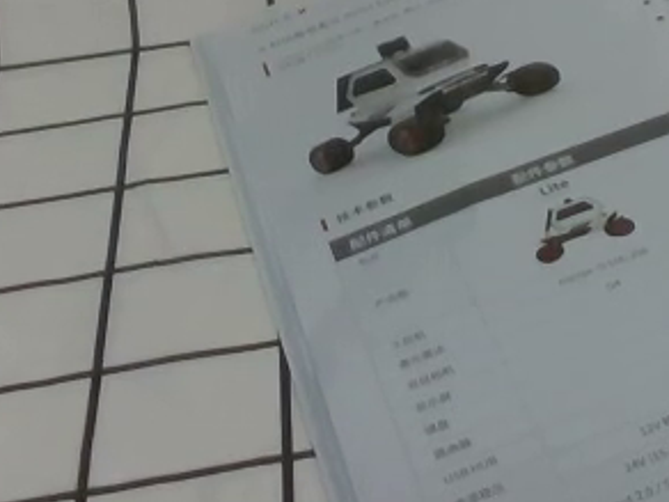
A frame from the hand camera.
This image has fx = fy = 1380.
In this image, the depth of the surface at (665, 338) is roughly 0.338 m.
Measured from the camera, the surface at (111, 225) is 0.416 m away.
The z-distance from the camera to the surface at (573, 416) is 0.328 m.
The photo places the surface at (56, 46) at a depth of 0.497 m.
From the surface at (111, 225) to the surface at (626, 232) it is 0.152 m.
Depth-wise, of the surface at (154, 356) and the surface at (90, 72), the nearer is the surface at (154, 356).
